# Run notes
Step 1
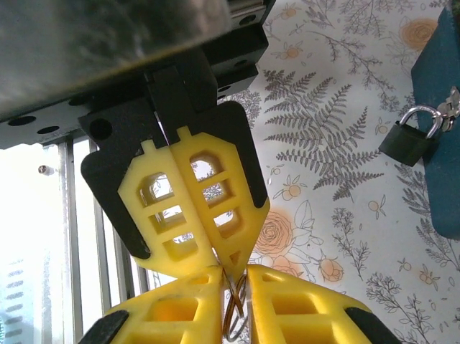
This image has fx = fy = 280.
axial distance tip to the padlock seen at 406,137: 14.4 centimeters
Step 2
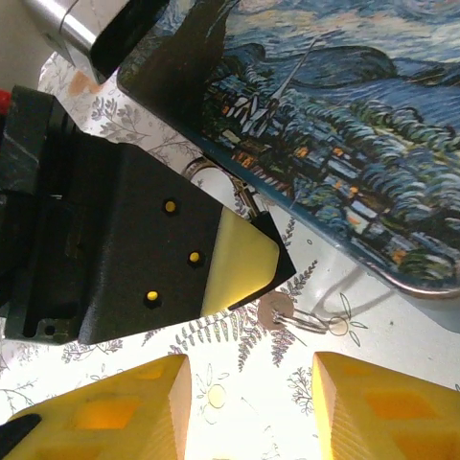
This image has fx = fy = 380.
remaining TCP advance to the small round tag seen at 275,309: 7.2 centimeters
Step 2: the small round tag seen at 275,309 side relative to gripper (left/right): right
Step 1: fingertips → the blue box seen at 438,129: 20.7 centimeters
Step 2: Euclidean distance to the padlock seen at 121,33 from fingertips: 10.5 centimeters
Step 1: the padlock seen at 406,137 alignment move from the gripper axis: right by 14.0 centimeters; up by 0.2 centimeters
